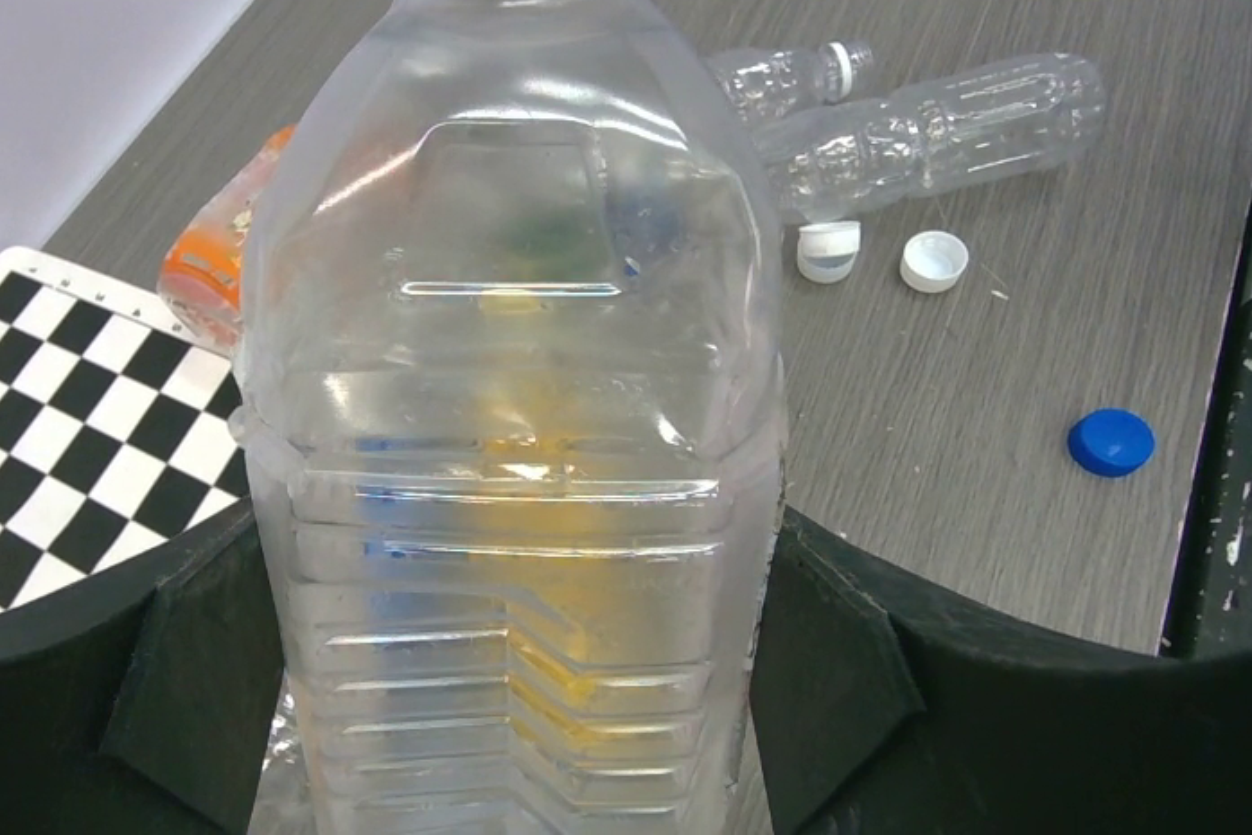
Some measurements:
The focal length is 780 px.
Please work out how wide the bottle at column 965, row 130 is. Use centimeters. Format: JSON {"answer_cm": 5.8}
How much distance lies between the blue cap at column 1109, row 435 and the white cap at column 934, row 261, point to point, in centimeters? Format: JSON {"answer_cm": 11.6}
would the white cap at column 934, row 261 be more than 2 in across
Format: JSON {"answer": false}
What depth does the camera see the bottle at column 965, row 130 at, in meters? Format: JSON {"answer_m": 0.392}
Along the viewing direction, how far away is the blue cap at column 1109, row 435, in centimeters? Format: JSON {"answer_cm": 34.7}
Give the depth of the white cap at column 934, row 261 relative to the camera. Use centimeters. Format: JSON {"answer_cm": 40.4}
